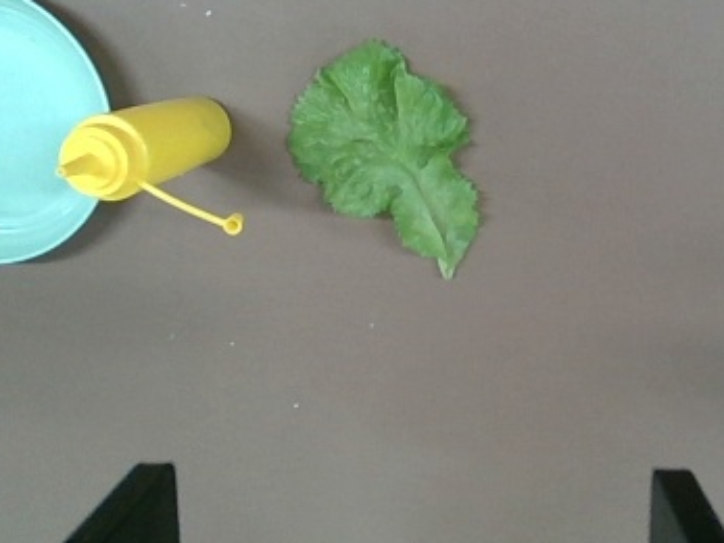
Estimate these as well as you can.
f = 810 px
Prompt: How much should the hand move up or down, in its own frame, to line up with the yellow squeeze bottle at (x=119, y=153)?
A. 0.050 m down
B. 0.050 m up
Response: B. 0.050 m up

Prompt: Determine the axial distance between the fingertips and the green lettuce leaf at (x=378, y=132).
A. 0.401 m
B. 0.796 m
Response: A. 0.401 m

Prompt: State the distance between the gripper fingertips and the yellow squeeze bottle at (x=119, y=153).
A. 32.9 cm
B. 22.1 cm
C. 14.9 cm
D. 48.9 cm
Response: A. 32.9 cm

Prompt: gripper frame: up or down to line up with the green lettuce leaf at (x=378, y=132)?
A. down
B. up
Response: B. up

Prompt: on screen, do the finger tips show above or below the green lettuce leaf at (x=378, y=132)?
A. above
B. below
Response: B. below

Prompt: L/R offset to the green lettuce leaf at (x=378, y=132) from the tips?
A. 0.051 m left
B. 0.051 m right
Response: A. 0.051 m left

